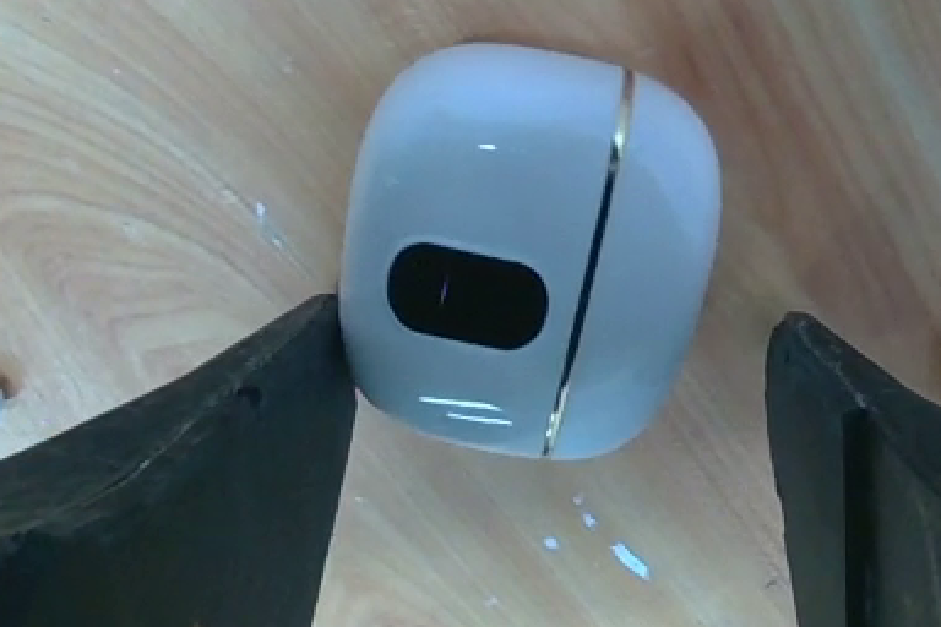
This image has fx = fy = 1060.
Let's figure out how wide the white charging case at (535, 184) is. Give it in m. 0.042 m
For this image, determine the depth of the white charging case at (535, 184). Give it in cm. 11.8 cm
